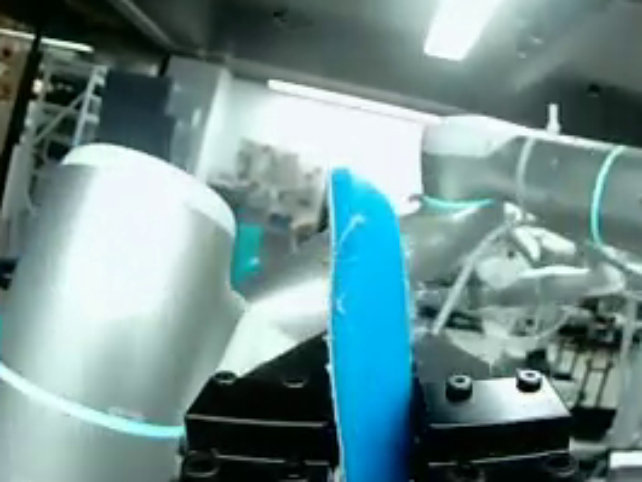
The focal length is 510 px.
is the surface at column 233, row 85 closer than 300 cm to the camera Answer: Nope.
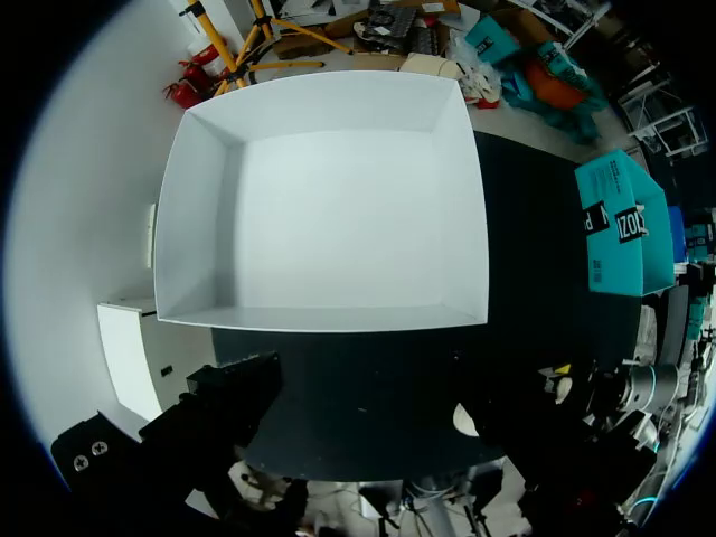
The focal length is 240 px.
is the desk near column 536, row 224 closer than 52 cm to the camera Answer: Yep.
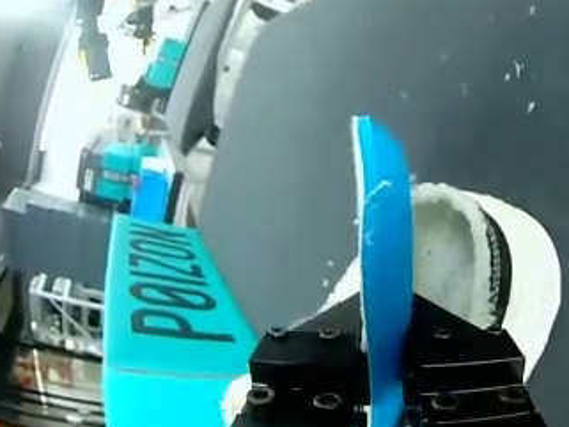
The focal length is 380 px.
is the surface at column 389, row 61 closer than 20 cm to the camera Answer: Nope.
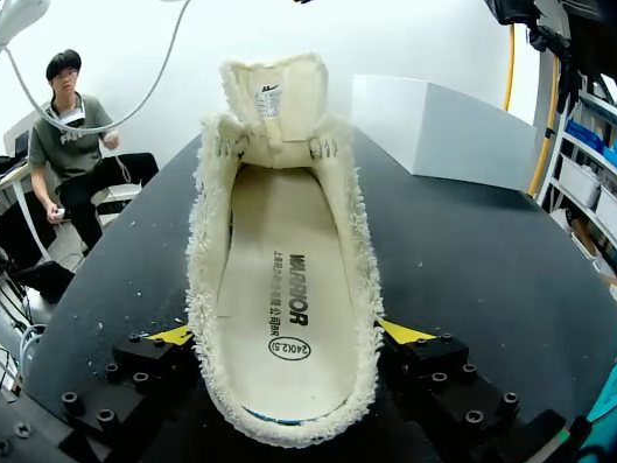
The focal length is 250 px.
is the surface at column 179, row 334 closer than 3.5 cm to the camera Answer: Nope.
